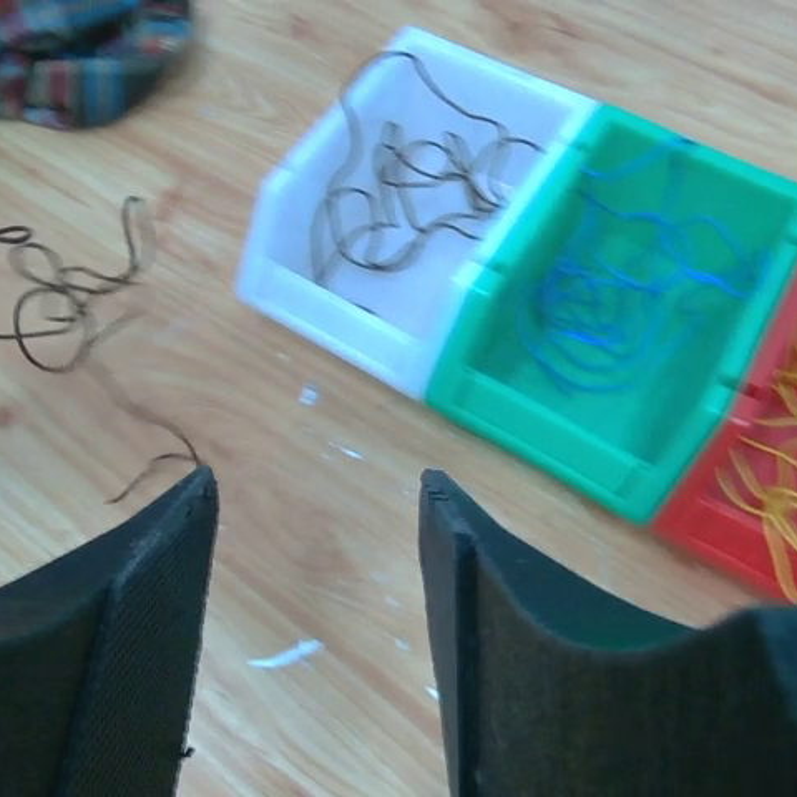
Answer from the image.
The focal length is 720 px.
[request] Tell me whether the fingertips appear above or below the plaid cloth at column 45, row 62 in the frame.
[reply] below
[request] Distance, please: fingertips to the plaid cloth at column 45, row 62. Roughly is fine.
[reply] 0.45 meters
